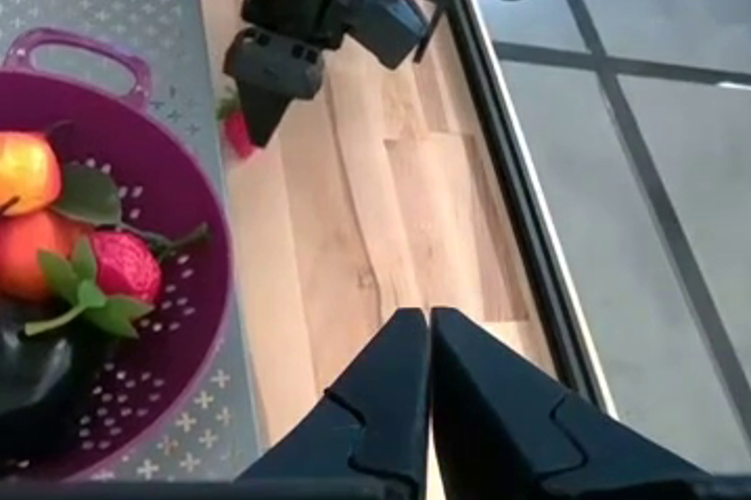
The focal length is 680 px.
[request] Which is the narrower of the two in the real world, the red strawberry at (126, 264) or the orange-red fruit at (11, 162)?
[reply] The red strawberry.
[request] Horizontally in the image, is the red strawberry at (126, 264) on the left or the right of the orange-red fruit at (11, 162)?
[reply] Right.
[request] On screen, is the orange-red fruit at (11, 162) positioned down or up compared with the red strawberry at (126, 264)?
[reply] Up.
